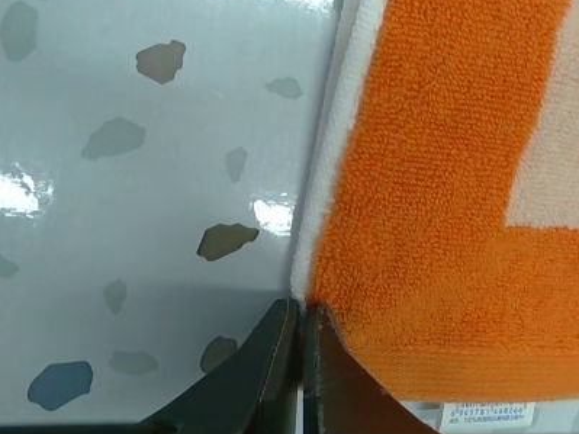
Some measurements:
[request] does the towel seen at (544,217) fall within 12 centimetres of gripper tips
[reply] Yep
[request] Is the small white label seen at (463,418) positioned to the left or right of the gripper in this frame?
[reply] Right
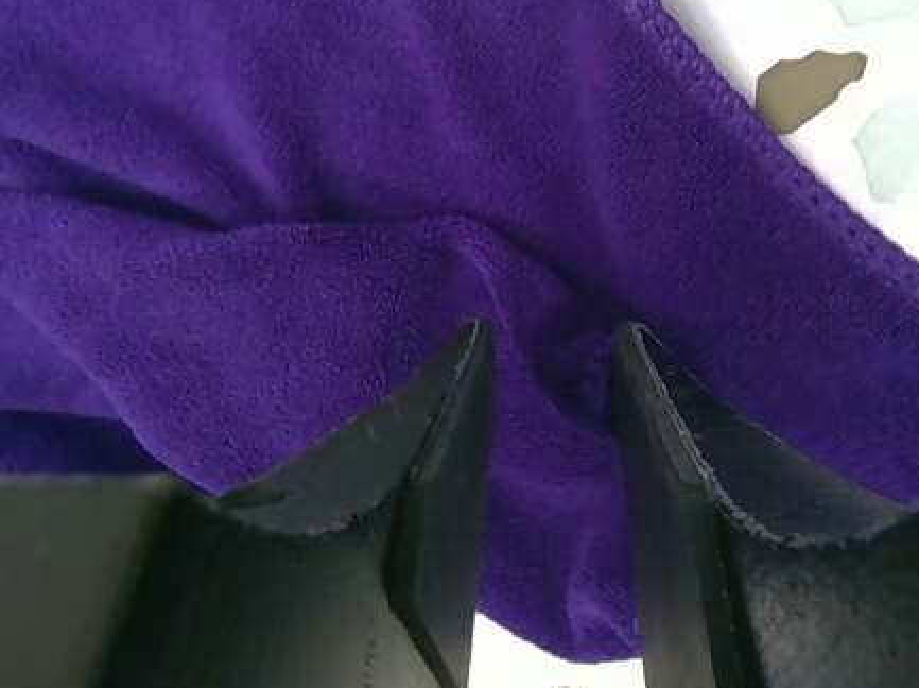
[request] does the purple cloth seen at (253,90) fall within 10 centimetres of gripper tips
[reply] Yep
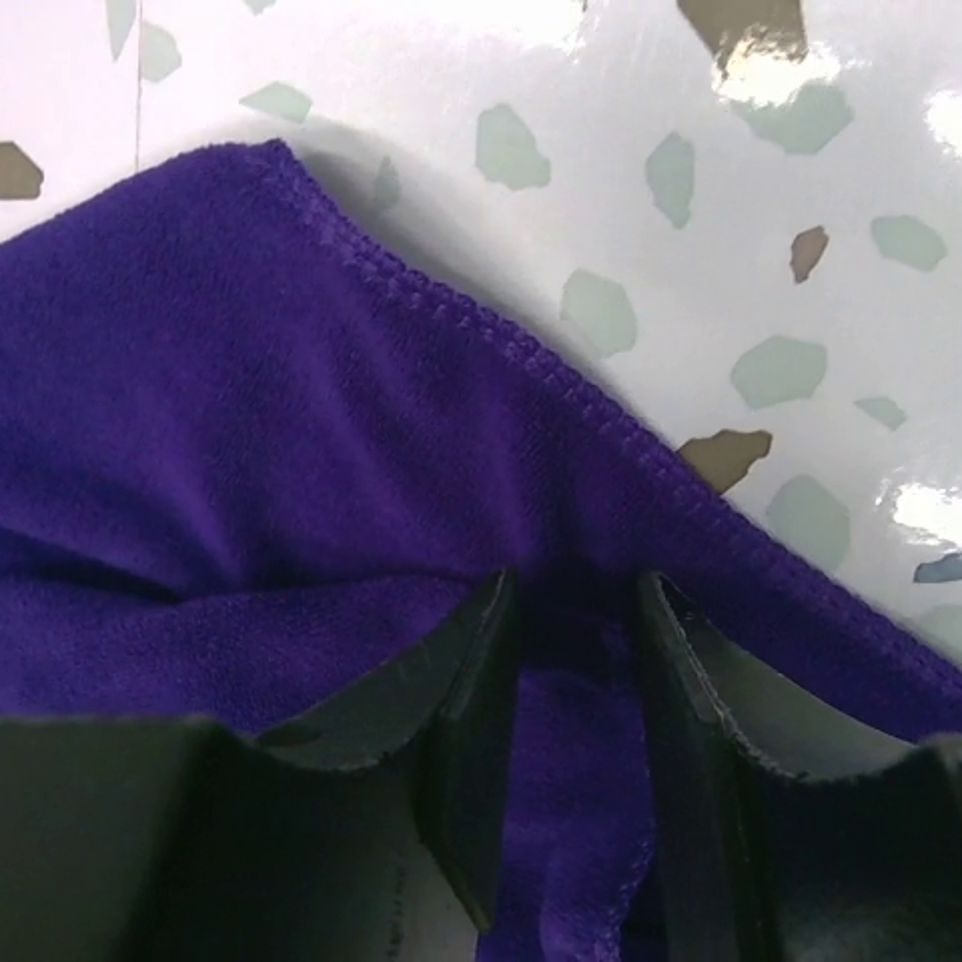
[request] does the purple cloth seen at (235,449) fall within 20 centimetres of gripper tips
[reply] Yep
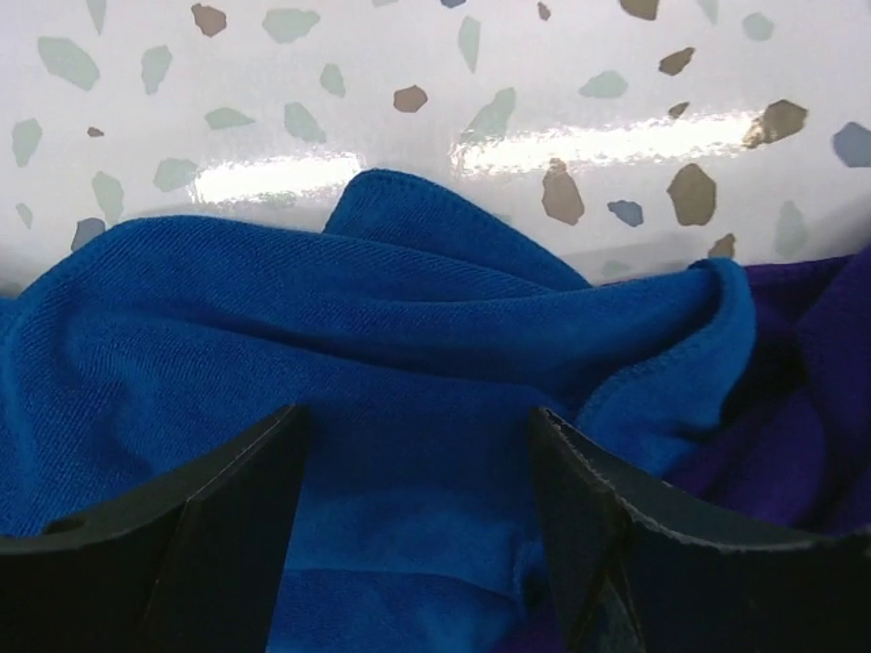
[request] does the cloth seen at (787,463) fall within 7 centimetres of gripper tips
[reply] Nope
